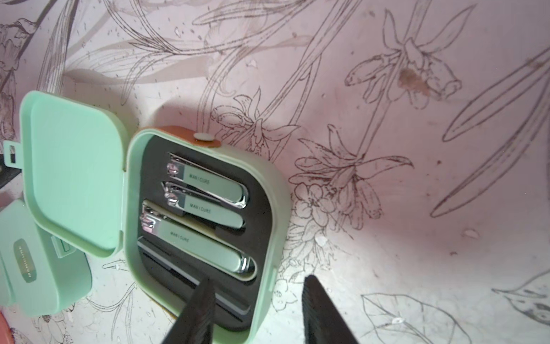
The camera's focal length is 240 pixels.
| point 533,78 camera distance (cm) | 8.5 |
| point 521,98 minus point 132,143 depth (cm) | -5.2 |
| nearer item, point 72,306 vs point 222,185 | point 222,185 |
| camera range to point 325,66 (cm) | 10.8 |
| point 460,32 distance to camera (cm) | 8.9 |
